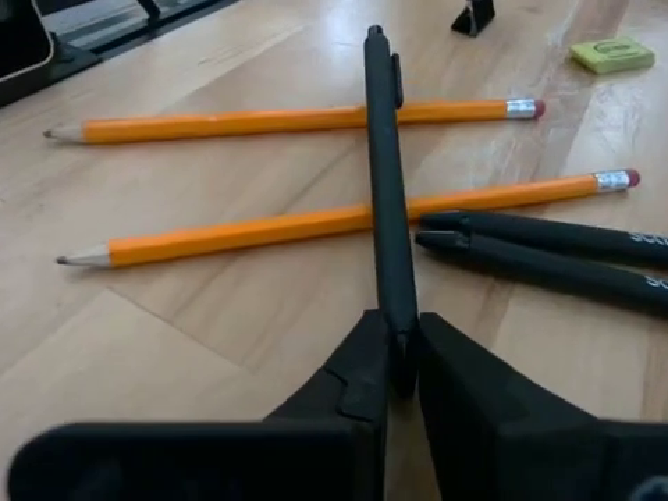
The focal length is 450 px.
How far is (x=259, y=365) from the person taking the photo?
0.107 metres

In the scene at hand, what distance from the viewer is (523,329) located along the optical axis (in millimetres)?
119

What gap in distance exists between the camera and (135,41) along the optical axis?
20.6 cm

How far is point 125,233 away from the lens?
131 millimetres

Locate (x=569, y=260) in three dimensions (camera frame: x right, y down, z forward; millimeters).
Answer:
(68, 3, 126)

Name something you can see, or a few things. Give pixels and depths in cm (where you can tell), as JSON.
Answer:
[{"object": "black pen", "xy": [386, 195], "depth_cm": 12.9}, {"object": "black clip", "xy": [472, 17]}]

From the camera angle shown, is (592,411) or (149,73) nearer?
(592,411)

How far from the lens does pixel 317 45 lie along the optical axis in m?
0.216

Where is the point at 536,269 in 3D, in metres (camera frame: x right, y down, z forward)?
(0.058, 0.005, 0.125)

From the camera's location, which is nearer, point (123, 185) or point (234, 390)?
point (234, 390)

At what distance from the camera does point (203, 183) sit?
0.482 ft

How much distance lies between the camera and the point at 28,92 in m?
0.170

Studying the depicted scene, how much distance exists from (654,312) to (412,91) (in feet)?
0.415

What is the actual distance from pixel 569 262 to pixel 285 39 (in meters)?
0.166

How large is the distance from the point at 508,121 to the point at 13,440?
190 millimetres

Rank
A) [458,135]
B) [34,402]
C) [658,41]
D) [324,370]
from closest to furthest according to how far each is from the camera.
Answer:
[324,370]
[34,402]
[458,135]
[658,41]

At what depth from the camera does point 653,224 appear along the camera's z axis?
0.150 m

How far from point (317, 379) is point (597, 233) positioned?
107mm
